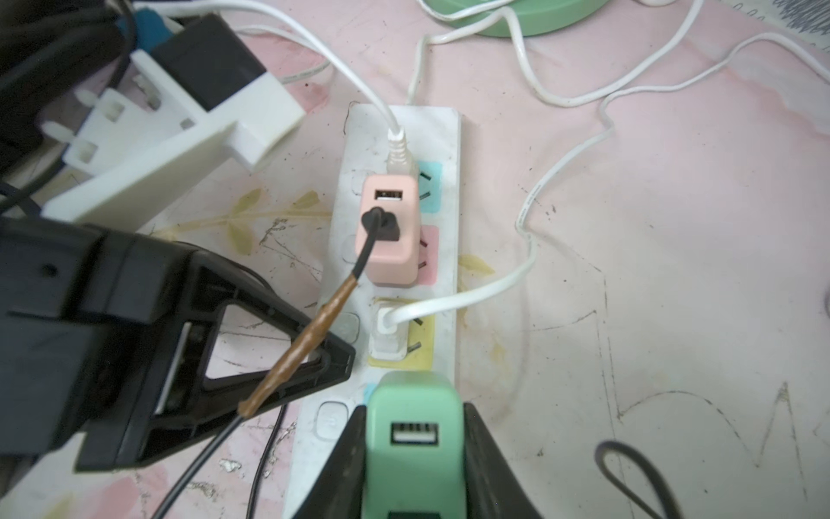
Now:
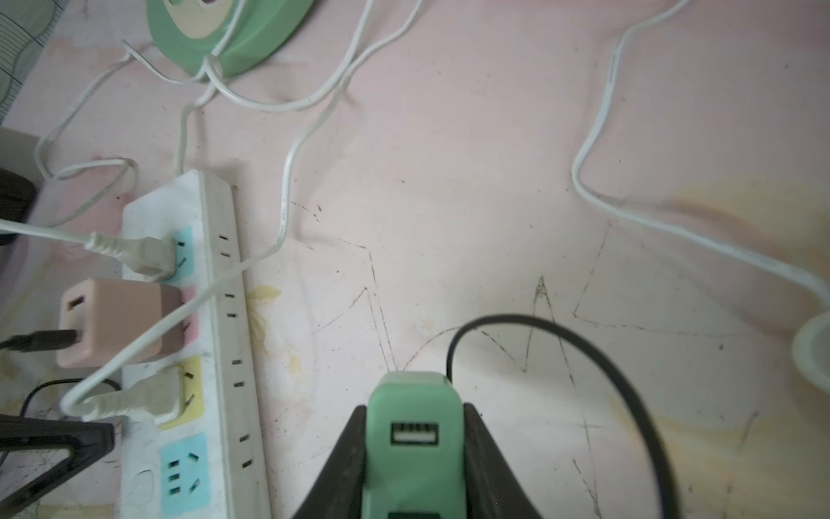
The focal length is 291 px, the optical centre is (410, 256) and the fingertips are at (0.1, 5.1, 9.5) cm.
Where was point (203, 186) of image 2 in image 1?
[460, 130]
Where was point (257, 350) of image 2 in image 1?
[459, 320]
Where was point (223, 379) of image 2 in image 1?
[454, 340]
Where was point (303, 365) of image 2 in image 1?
[508, 358]
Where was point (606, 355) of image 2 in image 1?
out of view
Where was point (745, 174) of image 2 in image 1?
out of view
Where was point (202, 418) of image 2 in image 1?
[427, 371]
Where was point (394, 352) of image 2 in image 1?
[617, 389]
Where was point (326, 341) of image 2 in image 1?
[540, 345]
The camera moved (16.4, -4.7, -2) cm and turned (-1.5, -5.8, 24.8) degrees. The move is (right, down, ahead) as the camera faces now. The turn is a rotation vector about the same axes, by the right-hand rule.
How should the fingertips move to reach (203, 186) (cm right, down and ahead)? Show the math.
Match in image 1: (460, 130)
Lens distortion: small
Corrected for the turn = (460, 130) rotated by (1.5, 5.8, -24.8) degrees = (430, 103)
Disparity in x = 430 - 203 = 227 px
Pixels from centre = 430 - 410 = 20 px
Depth = (focal length * move right - pixels from centre * move ahead) / disparity = (291 * 16.4 - 20 * (-2)) / 227 = (4772.4 - (-40)) / 227 = 4812.4 / 227 = 21.2 cm
Right of the camera ~ -15.1 cm
Down from the camera ~ -4.8 cm
Offset = (right, down, depth) - fingertips = (-15.1, -4.8, 21.2) - (0.1, 5.1, 9.5) = (-15.2, -9.9, 11.7) cm
Between the fingers? no
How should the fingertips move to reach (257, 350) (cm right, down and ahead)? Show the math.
Match in image 1: (459, 320)
Lens distortion: small
Corrected for the turn = (459, 320) rotated by (1.5, 5.8, -24.8) degrees = (510, 281)
Disparity in x = 510 - 257 = 253 px
Pixels from centre = 510 - 410 = 100 px
Depth = (focal length * move right - pixels from centre * move ahead) / disparity = (291 * 16.4 - 100 * (-2)) / 253 = (4772.4 - (-200)) / 253 = 4972.4 / 253 = 19.7 cm
Right of the camera ~ -10.4 cm
Down from the camera ~ 5.9 cm
Offset = (right, down, depth) - fingertips = (-10.4, 5.9, 19.7) - (0.1, 5.1, 9.5) = (-10.5, 0.8, 10.2) cm
Between the fingers? no
